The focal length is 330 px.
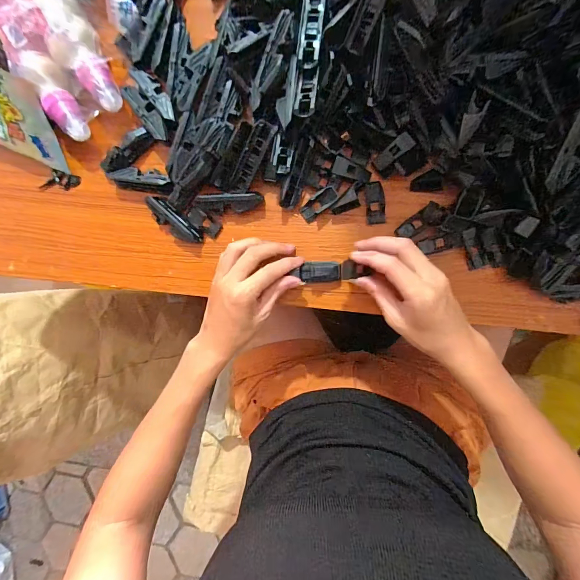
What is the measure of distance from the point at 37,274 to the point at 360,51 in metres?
0.43

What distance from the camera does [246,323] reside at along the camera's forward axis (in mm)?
325

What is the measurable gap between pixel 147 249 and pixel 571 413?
98.3 cm

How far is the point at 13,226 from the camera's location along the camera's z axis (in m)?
0.40

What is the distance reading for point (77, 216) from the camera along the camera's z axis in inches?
15.60

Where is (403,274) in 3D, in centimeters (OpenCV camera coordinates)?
(9.6, -1.3, 28.1)

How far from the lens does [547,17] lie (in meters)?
0.26

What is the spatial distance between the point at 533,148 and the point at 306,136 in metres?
0.20

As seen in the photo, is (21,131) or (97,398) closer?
(21,131)

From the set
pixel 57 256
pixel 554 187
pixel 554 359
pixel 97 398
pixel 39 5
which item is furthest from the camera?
pixel 554 359

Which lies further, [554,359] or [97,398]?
[554,359]

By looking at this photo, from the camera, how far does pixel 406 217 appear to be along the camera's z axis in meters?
0.34

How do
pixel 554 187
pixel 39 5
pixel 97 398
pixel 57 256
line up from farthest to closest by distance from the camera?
1. pixel 97 398
2. pixel 57 256
3. pixel 39 5
4. pixel 554 187

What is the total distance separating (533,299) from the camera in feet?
1.06

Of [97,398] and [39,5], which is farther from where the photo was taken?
[97,398]

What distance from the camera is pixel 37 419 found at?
0.57 metres

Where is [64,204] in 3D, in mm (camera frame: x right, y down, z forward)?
(-268, -101, 395)

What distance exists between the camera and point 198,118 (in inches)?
13.48

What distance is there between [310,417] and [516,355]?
67.4 centimetres

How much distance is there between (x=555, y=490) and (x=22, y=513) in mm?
1734

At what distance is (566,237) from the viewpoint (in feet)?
0.92

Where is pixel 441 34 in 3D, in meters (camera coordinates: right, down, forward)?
(0.126, -0.213, 0.280)

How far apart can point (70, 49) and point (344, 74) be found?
269 mm
